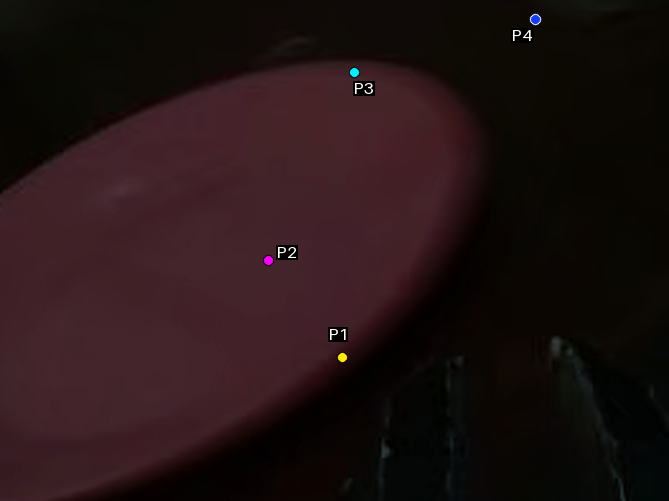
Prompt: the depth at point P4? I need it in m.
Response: 0.402 meters

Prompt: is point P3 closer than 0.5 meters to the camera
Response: Yes

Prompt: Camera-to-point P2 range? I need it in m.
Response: 0.319 meters

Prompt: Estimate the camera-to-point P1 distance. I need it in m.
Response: 0.264 meters

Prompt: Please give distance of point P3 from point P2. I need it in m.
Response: 0.095 meters

